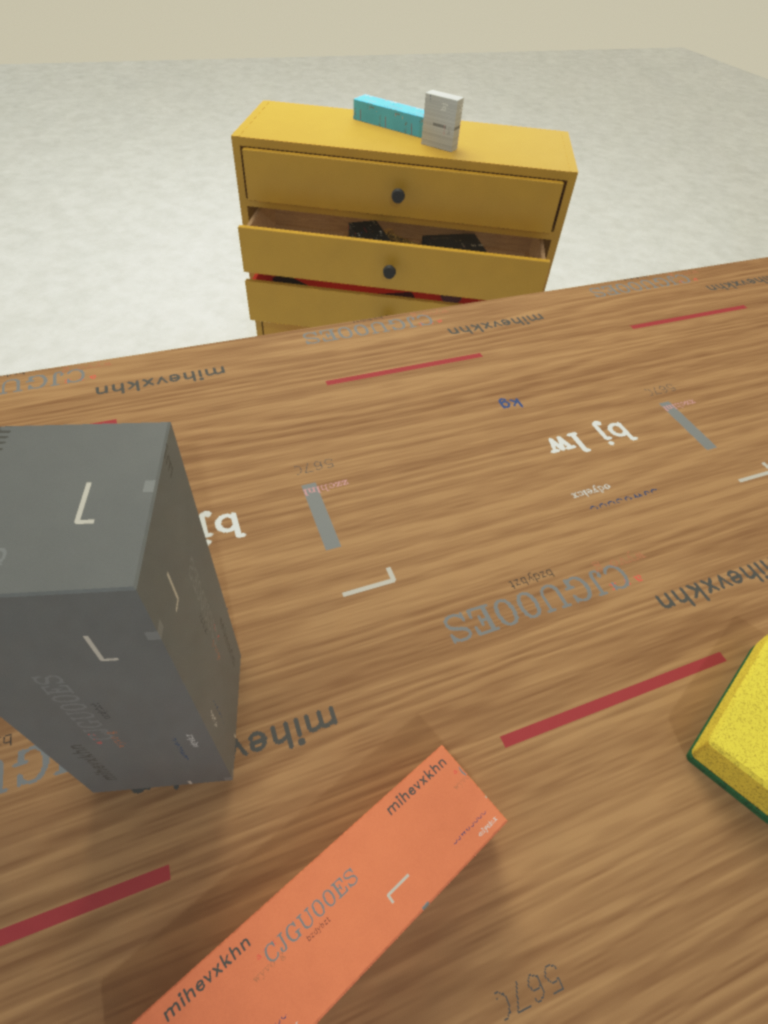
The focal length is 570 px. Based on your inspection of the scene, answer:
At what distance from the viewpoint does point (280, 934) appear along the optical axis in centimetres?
23.8

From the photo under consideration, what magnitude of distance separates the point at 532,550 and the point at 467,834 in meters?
0.210

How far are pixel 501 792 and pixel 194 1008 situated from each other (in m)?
0.170

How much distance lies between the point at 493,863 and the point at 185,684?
0.618 feet

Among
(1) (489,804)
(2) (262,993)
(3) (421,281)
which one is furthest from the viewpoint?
(3) (421,281)

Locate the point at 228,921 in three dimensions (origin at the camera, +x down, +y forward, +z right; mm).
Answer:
(193, 269, -73)

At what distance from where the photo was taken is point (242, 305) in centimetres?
184.6

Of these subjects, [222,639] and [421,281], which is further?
[421,281]

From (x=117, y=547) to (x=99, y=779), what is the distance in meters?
0.178

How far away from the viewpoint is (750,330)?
0.639 metres

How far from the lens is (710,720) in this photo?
13.23 inches

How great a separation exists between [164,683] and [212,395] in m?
0.356

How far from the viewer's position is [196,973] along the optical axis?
22.9 cm

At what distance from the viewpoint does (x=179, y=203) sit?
2.313 meters

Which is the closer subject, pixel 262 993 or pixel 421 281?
pixel 262 993

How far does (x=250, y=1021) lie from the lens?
0.220 metres

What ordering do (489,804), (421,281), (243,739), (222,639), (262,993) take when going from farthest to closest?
(421,281)
(243,739)
(222,639)
(489,804)
(262,993)

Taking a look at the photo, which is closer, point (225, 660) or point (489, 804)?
point (489, 804)

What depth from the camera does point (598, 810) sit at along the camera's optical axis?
30.9 cm

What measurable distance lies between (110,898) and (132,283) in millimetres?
2006

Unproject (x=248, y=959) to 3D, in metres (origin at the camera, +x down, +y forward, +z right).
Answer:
(0.182, 0.232, -0.055)

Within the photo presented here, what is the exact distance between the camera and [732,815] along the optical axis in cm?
31.1

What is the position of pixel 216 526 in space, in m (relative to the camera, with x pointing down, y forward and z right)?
(0.011, 0.420, -0.123)
